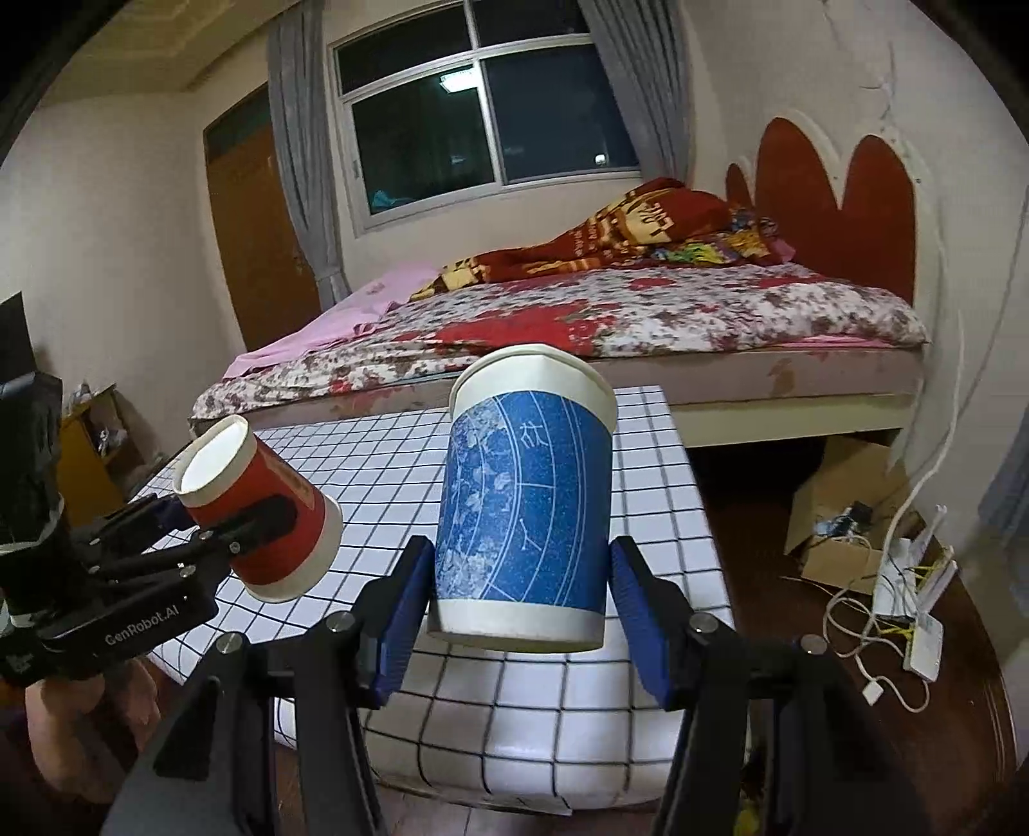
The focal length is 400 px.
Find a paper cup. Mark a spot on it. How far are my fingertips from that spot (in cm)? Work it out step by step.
Where the fingertips would meet: pixel (521, 552), depth ≈ 12.9 cm
Paper cup: pixel (523, 564), depth ≈ 9.5 cm
Ahead = object depth - fingertip depth = 9.5 - 12.9 = -3.4 cm
Right of the fingertips ≈ 0.0 cm
Down from the fingertips ≈ -0.7 cm
Straight-line distance = sqrt(ahead^2 + right^2 + down^2) = sqrt((-3.4)^2 + 0.0^2 + (-0.7)^2) = 3.5 cm
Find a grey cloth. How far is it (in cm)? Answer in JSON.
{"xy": [301, 149], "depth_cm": 152.9}
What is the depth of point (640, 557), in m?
0.100
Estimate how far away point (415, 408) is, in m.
0.752
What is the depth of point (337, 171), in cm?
175.5
